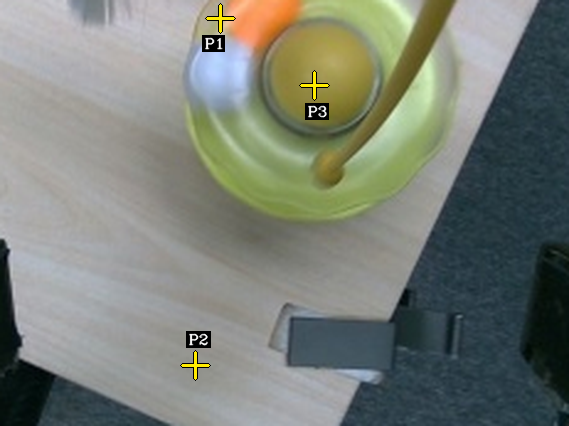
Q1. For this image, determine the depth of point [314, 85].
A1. Its depth is about 16.0 cm.

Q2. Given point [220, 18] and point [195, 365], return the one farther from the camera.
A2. I'd go with point [195, 365].

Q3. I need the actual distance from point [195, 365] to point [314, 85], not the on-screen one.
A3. Looks like 12.5 cm.

